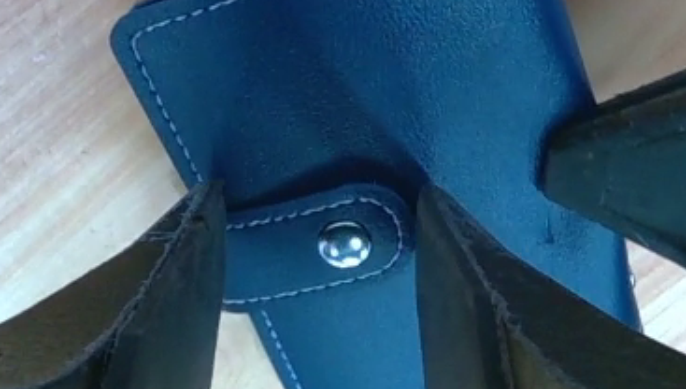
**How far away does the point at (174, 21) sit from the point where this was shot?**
136 millimeters

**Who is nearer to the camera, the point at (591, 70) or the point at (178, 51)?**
the point at (178, 51)

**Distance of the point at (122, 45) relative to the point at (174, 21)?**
10 millimeters

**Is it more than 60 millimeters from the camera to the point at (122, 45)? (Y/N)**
Y

